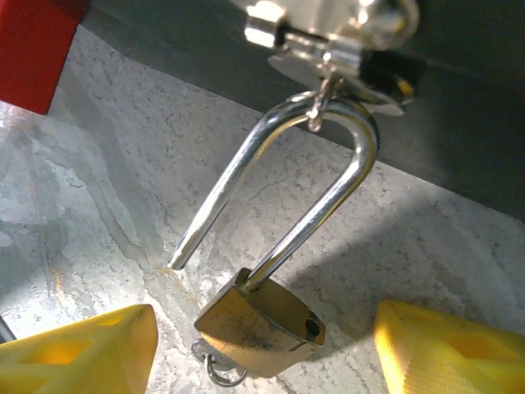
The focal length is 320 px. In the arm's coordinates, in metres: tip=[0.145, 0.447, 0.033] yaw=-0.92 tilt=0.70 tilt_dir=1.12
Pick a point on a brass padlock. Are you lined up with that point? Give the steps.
Brass padlock: pixel (256, 323)
Spot straight below the gripper: (267, 318)
Offset right in the image ≈ 0.001 m
Offset up in the image ≈ 0.001 m
Image right, in the arm's axes = (cos(yaw), sin(yaw)) = (cos(-0.92), sin(-0.92)) = (0.606, -0.796)
Image up, in the arm's axes = (-sin(yaw), cos(yaw)) = (0.796, 0.606)
Move = offset right * image right + offset up * image up = 0.001 * (0.606, -0.796) + 0.001 * (0.796, 0.606) = (0.001, 0.000) m
Target = tip + move = (0.145, 0.447) + (0.001, 0.000) = (0.146, 0.447) m
Distance to move = sqrt(0.001^2 + 0.000^2) = 0.001 m
Lined up (within 0.02 m)? 0.001 < 0.02, so yes
